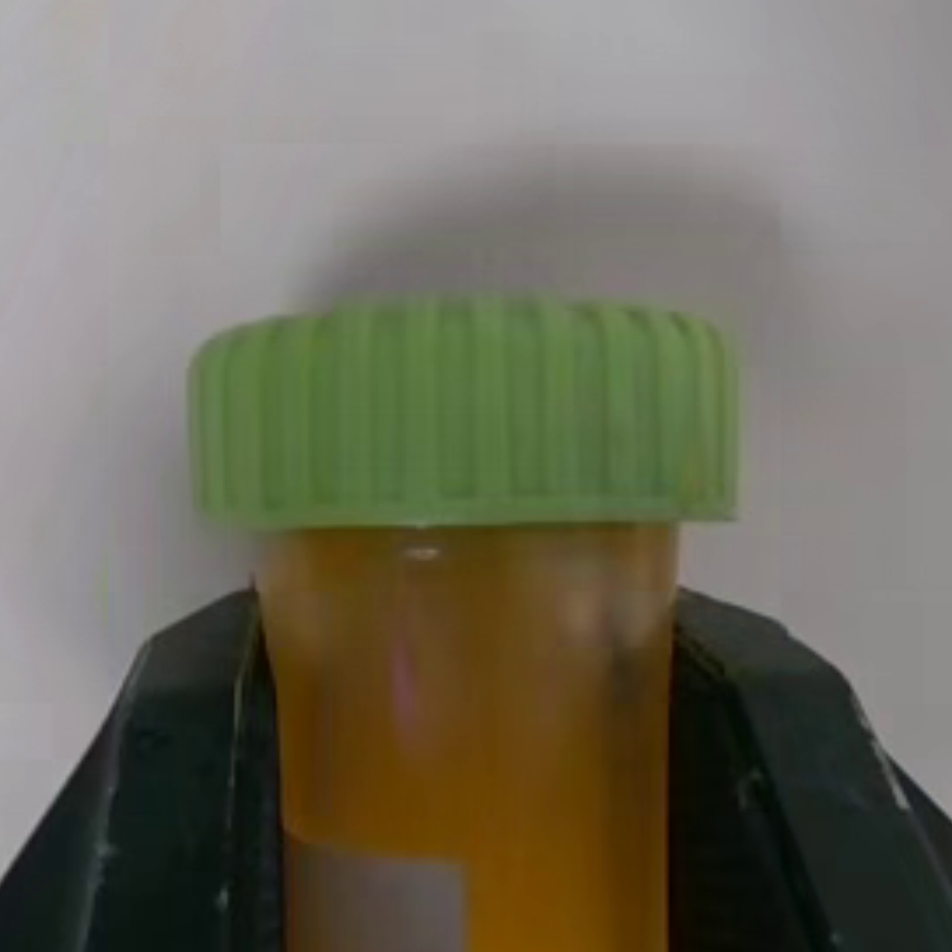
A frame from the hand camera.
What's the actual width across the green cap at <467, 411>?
0.5 in
